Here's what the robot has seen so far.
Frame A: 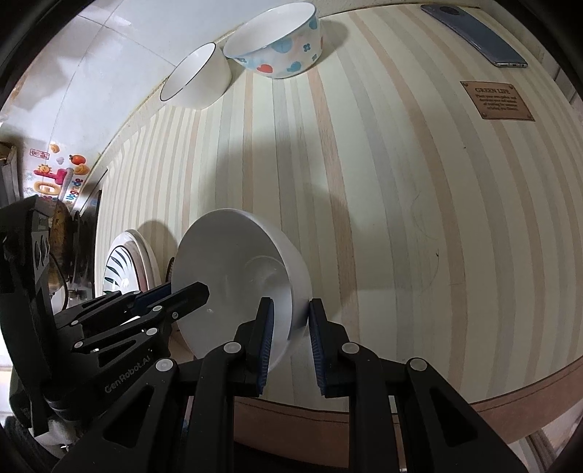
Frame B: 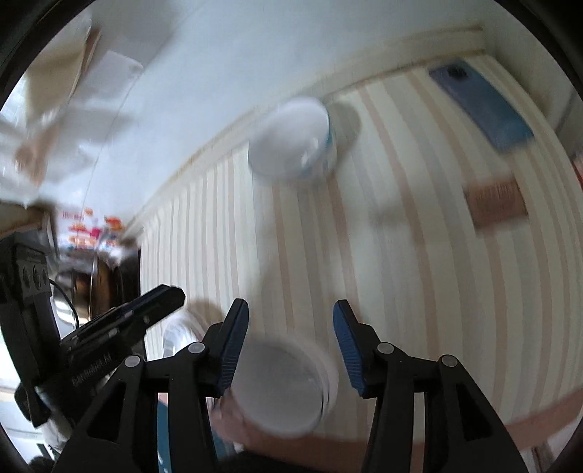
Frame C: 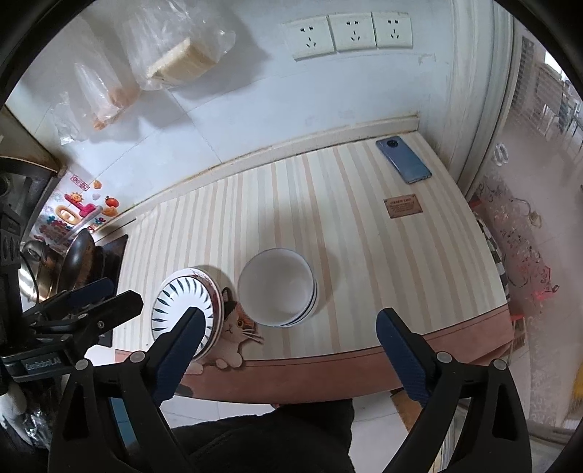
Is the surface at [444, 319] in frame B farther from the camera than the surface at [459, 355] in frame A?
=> yes
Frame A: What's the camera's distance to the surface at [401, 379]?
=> about 0.061 m
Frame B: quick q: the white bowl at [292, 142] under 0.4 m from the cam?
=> yes
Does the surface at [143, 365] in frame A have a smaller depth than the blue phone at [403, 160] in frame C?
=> yes
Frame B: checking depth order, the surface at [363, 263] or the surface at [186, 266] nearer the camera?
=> the surface at [363, 263]
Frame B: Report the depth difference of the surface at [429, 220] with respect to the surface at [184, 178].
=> about -0.229 m
